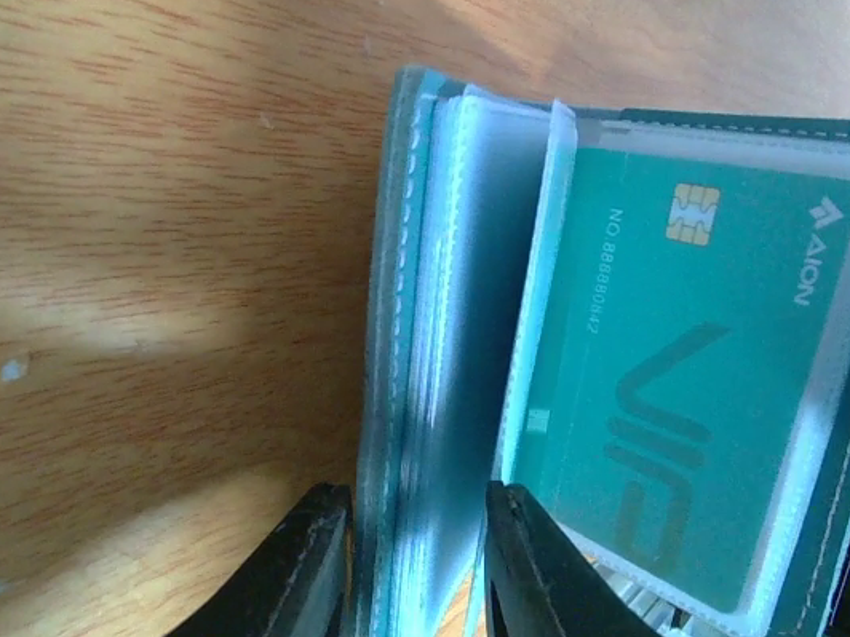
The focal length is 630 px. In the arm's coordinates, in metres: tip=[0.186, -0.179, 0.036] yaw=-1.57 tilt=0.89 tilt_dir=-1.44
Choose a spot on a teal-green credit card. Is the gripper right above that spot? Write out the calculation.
Teal-green credit card: pixel (692, 382)
Spot straight below the gripper: (404, 510)
Offset right in the picture ≈ 0.038 m
Offset up in the picture ≈ 0.017 m
Picture right, in the arm's axes = (cos(yaw), sin(yaw)) = (cos(-1.57), sin(-1.57)) = (0.001, -1.000)
Picture up, in the arm's axes = (-sin(yaw), cos(yaw)) = (1.000, 0.001)
Move = offset right × picture right + offset up × picture up = 0.038 × (0.001, -1.000) + 0.017 × (1.000, 0.001) = (0.017, -0.038) m
Target = tip + move = (0.186, -0.179) + (0.017, -0.038) = (0.203, -0.217) m
Distance to move = √(0.017² + (-0.038)²) = 0.042 m
Lined up (within 0.02 m)? 0.042 ≥ 0.02, so no
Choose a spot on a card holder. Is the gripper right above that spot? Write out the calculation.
Card holder: pixel (460, 334)
Spot straight below the gripper: (404, 510)
Offset right in the picture ≈ 0.012 m
Offset up in the picture ≈ 0.026 m
Picture right, in the arm's axes = (cos(yaw), sin(yaw)) = (cos(-1.57), sin(-1.57)) = (0.001, -1.000)
Picture up, in the arm's axes = (-sin(yaw), cos(yaw)) = (1.000, 0.001)
Move = offset right × picture right + offset up × picture up = 0.012 × (0.001, -1.000) + 0.026 × (1.000, 0.001) = (0.026, -0.012) m
Target = tip + move = (0.186, -0.179) + (0.026, -0.012) = (0.212, -0.191) m
Distance to move = √(0.026² + (-0.012)²) = 0.029 m
Lined up (within 0.02 m)? 0.029 ≥ 0.02, so no
